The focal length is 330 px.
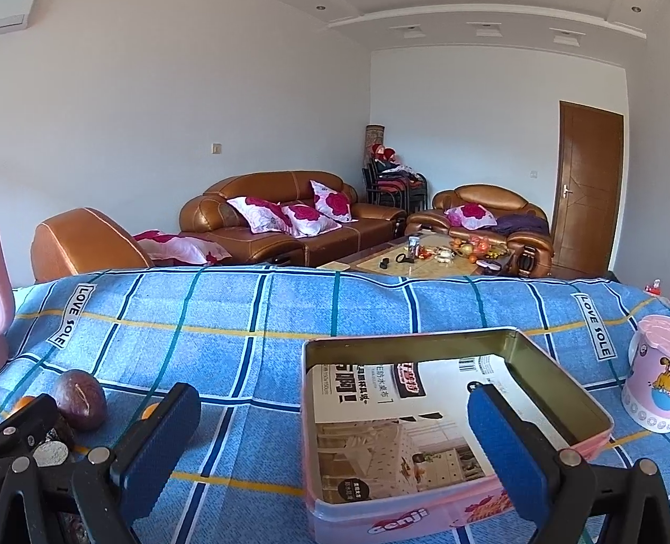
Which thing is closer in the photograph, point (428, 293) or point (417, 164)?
point (428, 293)

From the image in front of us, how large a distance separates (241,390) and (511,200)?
373.2cm

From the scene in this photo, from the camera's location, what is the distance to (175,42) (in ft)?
6.075

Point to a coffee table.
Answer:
[388, 268]

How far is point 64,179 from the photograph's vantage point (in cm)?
148.4

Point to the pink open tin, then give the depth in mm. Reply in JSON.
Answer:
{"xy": [455, 436], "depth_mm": 202}

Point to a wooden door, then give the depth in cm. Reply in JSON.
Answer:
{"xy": [585, 187], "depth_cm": 300.2}

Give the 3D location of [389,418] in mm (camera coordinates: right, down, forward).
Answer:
(42, 110, 225)

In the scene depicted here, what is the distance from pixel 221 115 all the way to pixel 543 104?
3637mm

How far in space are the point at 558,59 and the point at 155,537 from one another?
4798 millimetres

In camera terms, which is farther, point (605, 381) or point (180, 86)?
point (180, 86)

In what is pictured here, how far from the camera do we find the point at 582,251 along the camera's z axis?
3.203 meters

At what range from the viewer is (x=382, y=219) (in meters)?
3.230

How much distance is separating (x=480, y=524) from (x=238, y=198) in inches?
94.62

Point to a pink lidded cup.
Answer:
(667, 378)

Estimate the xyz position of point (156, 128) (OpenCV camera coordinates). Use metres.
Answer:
(-1.310, -1.084, 1.977)

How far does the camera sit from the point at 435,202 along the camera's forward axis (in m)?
3.675

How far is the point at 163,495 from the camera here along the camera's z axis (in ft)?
0.471

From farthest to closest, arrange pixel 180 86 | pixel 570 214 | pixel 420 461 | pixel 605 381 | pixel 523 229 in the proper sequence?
pixel 570 214 → pixel 523 229 → pixel 180 86 → pixel 605 381 → pixel 420 461

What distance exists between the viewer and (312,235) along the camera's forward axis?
242.6cm

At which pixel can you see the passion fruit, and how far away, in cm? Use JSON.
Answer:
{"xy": [79, 400], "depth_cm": 16.6}

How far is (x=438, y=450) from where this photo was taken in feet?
0.629
